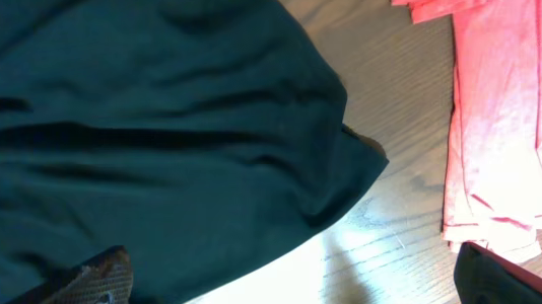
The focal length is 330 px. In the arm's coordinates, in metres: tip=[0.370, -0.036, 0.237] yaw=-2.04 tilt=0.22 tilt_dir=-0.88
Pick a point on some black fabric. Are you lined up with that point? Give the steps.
Black fabric: pixel (161, 145)
Where the gripper would land: (270, 129)
Error right in the picture ≈ -0.108 m
Error up in the picture ≈ -0.015 m
Picture right, in the arm's axes = (cos(yaw), sin(yaw)) = (cos(-2.04), sin(-2.04)) = (-0.452, -0.892)
Picture up, in the arm's axes = (-sin(yaw), cos(yaw)) = (0.892, -0.452)
Move = error right * picture right + error up * picture up = -0.108 * (-0.452, -0.892) + (-0.015) * (0.892, -0.452) = (0.035, 0.103) m
Goal = tip + move = (0.370, -0.036) + (0.035, 0.103) = (0.405, 0.067) m
Length of the move = sqrt(0.035^2 + 0.103^2) = 0.109 m
Lined up (within 0.02 m)? 0.109 >= 0.02, so no
